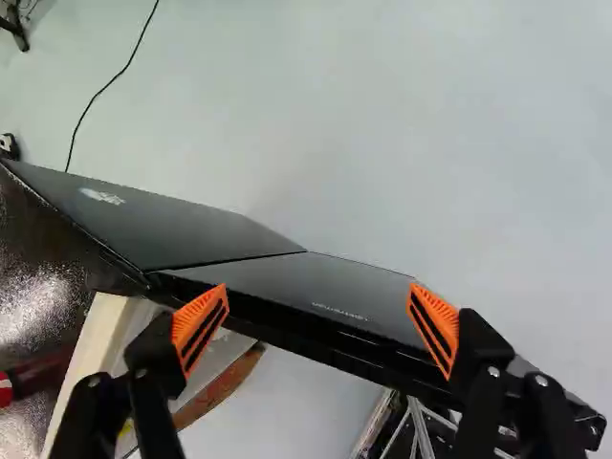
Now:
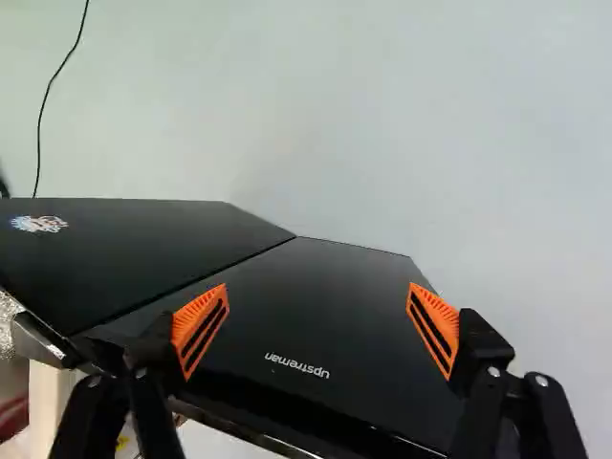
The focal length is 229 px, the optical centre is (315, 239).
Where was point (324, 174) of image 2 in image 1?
[338, 196]
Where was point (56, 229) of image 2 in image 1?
[117, 203]
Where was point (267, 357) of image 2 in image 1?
[312, 305]
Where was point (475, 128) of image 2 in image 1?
[474, 166]
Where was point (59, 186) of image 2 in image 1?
hidden
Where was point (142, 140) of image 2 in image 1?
[173, 154]
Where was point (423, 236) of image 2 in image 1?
[427, 259]
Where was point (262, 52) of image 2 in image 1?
[292, 91]
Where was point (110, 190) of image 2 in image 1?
hidden
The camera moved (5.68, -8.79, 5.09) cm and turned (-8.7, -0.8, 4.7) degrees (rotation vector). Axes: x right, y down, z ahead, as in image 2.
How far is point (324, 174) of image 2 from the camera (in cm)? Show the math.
Same point in image 1: (338, 196)
Lens distortion: small
Corrected for the turn = (338, 196) rotated by (8.7, 0.8, -4.7) degrees = (337, 157)
Disparity in y = 157 - 174 = -17 px
Pixels from centre = 157 - 239 = -82 px
Depth = (focal length × move down - pixels from centre × move ahead) / disparity = (229 × (-8.79) - (-82) × 5.09) / (-17) = (-2012.91 - (-417.38)) / (-17) = -1595.53 / (-17) = 93.9 cm
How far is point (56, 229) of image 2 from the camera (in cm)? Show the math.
Same point in image 1: (117, 203)
Lens distortion: too large to triangulate
Depth by eye ≈ 38.0 cm
